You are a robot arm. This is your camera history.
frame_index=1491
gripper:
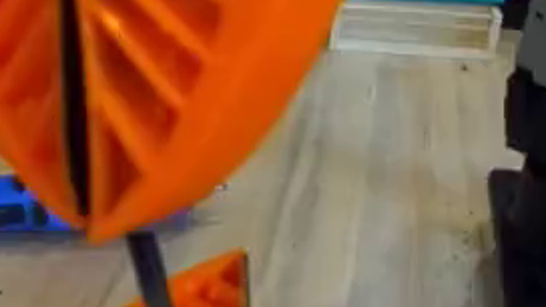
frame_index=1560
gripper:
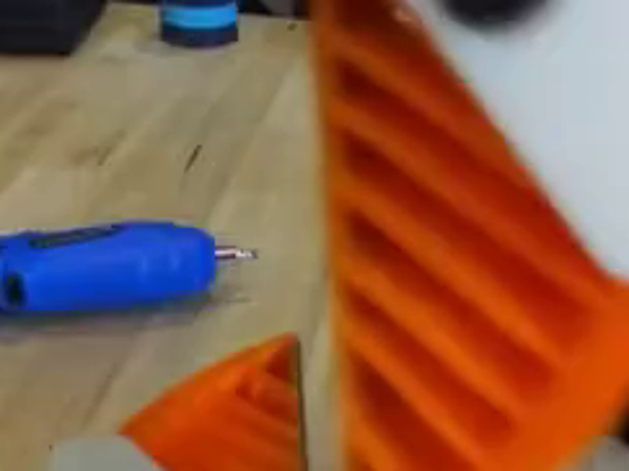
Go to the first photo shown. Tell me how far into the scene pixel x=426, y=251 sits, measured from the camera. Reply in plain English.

I'd say 0.504 m.

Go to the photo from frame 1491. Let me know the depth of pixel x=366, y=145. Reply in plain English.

Somewhere near 0.641 m.

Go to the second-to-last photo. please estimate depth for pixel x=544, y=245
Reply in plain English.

It's about 0.471 m away.

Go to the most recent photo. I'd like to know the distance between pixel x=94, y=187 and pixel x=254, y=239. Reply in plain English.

It's about 0.125 m.

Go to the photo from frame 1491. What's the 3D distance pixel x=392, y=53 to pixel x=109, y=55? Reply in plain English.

It's about 0.743 m.

